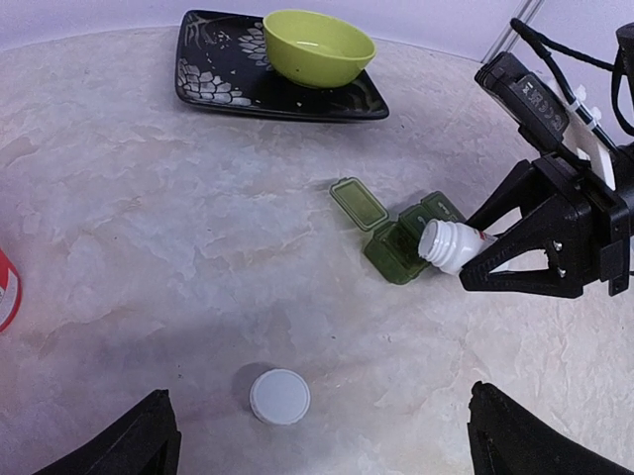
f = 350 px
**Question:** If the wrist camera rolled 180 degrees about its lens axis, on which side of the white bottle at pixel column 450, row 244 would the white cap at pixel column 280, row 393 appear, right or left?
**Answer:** Right.

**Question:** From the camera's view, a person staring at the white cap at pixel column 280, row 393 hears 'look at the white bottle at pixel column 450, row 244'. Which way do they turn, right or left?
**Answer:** Right.

